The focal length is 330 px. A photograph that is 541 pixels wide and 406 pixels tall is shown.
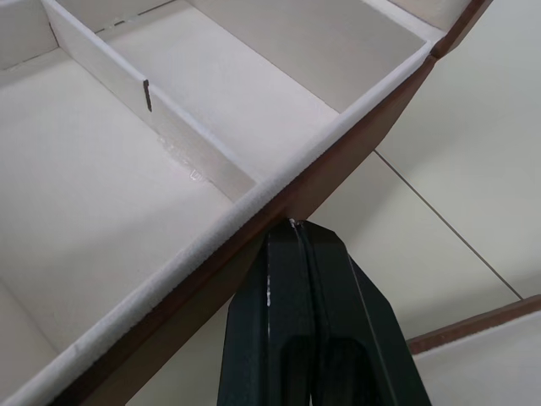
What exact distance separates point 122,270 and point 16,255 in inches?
1.46

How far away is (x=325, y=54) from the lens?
0.497 ft

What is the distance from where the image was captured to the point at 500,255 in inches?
6.25

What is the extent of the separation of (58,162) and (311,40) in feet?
0.40

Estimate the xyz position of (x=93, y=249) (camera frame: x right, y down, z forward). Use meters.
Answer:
(-0.064, 0.017, 0.119)

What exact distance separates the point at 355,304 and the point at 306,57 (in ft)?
0.43

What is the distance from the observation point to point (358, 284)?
65mm

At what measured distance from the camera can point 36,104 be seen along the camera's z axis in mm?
141

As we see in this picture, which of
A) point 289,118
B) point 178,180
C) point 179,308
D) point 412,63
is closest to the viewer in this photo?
point 179,308

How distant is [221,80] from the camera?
6.64 inches

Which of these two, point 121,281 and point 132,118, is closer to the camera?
point 121,281

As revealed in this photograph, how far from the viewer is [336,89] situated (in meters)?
0.15

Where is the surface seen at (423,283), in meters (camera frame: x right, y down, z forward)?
(0.067, 0.036, 0.142)

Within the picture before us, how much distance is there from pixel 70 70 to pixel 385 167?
0.16m

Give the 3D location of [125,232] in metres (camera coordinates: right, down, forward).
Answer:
(-0.054, 0.011, 0.123)

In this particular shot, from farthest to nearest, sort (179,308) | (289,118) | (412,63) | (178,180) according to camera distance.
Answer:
(289,118)
(178,180)
(412,63)
(179,308)

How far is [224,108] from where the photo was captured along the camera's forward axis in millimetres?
162

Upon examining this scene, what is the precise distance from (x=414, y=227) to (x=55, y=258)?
0.15 metres

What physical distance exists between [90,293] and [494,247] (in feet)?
0.59

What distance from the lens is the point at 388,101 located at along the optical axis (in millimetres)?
101

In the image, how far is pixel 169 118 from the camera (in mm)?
127

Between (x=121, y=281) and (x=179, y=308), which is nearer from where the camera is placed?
(x=179, y=308)

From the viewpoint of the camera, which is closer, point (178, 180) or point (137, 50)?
point (178, 180)
